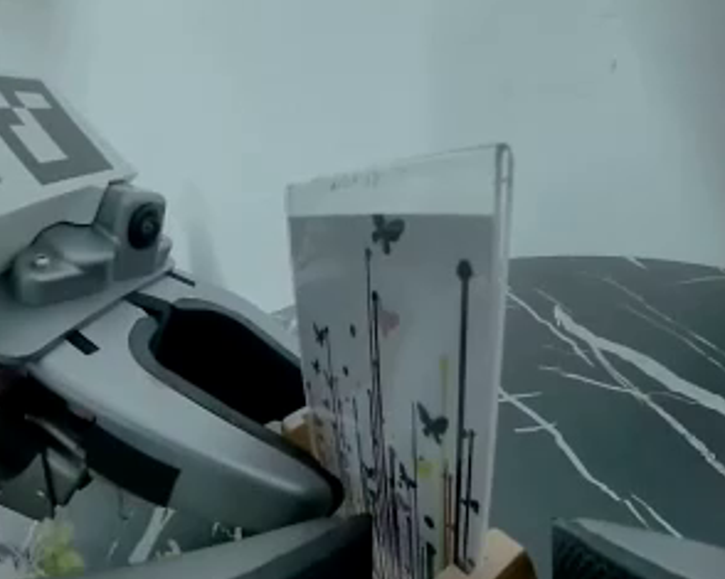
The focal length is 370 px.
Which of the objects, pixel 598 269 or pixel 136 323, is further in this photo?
pixel 598 269

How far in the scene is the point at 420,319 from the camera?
86 millimetres

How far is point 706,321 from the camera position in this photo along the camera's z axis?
0.21 metres

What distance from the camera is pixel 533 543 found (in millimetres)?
117

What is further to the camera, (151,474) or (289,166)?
(289,166)

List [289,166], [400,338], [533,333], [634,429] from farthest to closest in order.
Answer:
1. [289,166]
2. [533,333]
3. [634,429]
4. [400,338]

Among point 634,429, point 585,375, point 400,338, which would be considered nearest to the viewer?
point 400,338

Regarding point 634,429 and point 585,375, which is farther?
point 585,375

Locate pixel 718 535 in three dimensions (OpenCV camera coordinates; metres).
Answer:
(0.134, 0.094, 0.081)

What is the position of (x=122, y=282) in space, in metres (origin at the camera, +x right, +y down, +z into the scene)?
(-0.093, -0.005, 0.141)

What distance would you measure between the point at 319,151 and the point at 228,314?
1.728 ft

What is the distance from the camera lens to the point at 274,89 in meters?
0.65

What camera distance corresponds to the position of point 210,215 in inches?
30.68

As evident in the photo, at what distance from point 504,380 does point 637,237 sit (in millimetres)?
299

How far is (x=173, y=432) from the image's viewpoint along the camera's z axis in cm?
9.7

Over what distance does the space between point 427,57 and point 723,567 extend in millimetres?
570

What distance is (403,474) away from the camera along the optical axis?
0.10 metres

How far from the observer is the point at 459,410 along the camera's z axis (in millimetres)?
79

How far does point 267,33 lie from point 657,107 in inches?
24.36

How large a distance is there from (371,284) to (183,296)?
0.323 ft

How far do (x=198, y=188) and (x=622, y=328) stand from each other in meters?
0.81

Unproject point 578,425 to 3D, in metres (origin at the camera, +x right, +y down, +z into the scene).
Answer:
(0.114, 0.072, 0.168)

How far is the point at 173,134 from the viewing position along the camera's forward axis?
0.78 m
